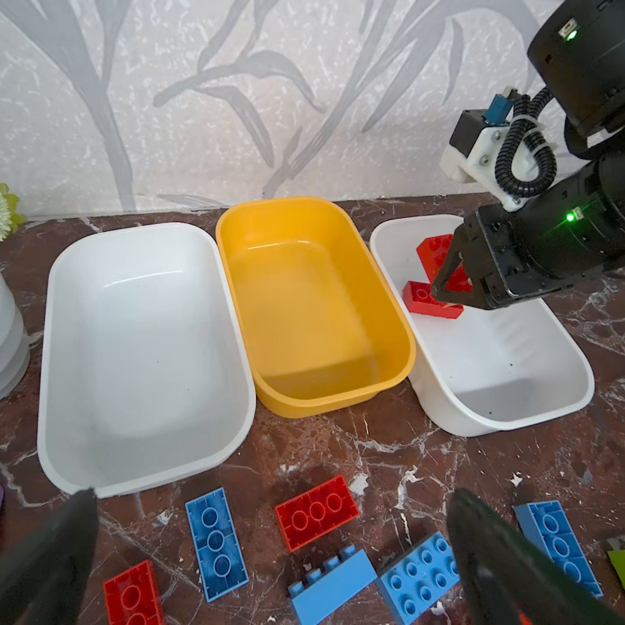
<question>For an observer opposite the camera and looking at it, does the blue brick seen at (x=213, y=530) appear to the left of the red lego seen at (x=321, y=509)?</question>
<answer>no</answer>
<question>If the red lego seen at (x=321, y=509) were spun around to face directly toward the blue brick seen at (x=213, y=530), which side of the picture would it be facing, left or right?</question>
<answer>left</answer>
